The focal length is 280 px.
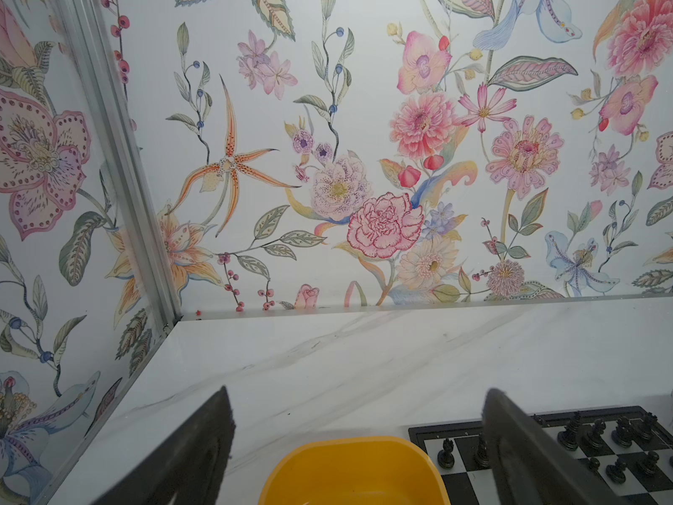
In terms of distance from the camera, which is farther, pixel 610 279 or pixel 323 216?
pixel 610 279

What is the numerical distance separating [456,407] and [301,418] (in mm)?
213

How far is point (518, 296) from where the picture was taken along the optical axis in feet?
2.11

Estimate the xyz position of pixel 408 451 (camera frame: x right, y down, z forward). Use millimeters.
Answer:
(73, 185, 280)

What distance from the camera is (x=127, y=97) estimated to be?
1.561 feet

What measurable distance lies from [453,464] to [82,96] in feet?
2.18

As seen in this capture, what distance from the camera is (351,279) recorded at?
61.3 cm

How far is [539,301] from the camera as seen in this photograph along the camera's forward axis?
62.9 centimetres

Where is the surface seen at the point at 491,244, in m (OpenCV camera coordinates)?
(0.342, -0.016, 0.596)

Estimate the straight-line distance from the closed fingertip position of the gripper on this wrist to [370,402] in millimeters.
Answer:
345

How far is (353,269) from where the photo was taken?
60.6cm

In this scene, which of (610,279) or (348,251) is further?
(610,279)

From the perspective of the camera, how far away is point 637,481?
0.28 m

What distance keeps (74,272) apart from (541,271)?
0.87 m

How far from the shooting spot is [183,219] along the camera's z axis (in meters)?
0.56

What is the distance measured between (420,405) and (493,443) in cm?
34.6

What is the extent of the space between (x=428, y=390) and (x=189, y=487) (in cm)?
39.9

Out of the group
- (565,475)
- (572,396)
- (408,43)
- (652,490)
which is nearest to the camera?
(565,475)

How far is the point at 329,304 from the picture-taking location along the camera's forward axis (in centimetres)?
63.3

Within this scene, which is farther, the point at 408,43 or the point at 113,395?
the point at 113,395

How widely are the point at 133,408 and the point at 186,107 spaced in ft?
1.41

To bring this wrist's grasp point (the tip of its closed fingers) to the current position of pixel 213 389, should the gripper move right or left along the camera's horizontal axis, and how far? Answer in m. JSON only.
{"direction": "left", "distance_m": 0.184}

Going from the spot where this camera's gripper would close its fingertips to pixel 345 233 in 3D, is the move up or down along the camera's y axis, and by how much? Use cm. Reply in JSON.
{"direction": "up", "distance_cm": 8.5}

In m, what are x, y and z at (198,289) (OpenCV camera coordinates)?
(-0.282, 0.070, 0.612)

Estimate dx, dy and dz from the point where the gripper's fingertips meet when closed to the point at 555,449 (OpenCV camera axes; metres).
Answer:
(0.045, -0.005, -0.031)

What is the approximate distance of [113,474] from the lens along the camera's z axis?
0.34 metres

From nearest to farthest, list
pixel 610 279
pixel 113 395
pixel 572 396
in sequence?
pixel 572 396
pixel 113 395
pixel 610 279
